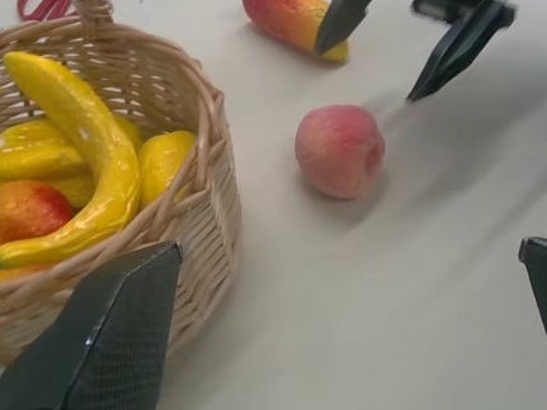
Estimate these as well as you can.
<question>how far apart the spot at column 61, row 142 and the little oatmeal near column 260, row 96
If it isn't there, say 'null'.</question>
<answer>null</answer>
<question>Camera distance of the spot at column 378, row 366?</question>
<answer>10.2 in</answer>
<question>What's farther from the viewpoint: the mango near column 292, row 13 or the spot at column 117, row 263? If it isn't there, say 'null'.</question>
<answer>the mango near column 292, row 13</answer>
